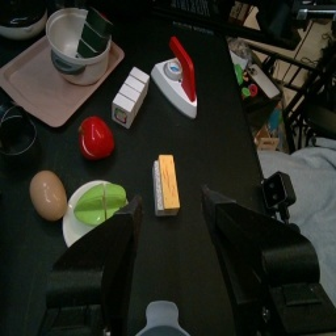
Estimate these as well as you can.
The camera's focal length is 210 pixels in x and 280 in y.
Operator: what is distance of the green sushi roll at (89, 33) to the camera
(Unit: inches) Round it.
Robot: About 15in
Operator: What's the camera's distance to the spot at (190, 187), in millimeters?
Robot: About 376mm
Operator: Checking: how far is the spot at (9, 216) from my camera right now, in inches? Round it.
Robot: About 11in
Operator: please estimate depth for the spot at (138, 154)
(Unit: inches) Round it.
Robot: About 15in
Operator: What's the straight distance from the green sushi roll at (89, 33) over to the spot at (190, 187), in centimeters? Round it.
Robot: About 28cm
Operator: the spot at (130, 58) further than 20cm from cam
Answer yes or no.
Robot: Yes
